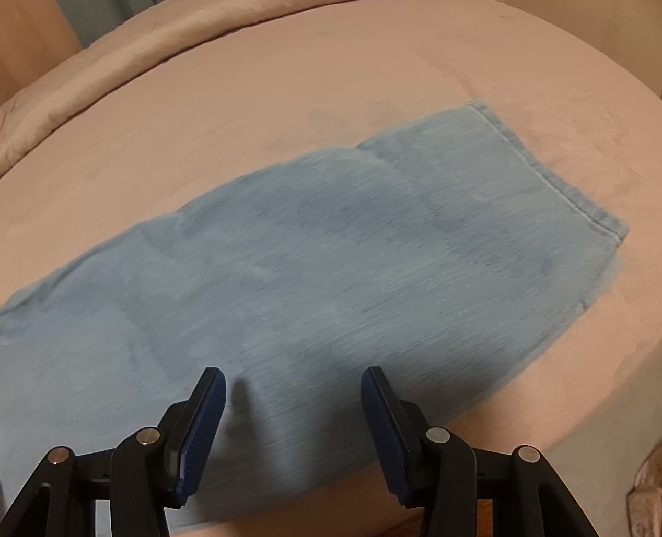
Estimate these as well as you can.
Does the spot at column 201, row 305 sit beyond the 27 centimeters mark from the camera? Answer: Nope
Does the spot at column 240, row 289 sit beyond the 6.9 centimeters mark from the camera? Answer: Yep
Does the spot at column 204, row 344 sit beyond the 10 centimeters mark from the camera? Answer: Yep
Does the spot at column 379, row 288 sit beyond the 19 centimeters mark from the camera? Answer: Nope
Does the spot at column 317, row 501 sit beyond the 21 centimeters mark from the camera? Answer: Nope
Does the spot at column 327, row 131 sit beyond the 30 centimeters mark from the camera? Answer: Nope
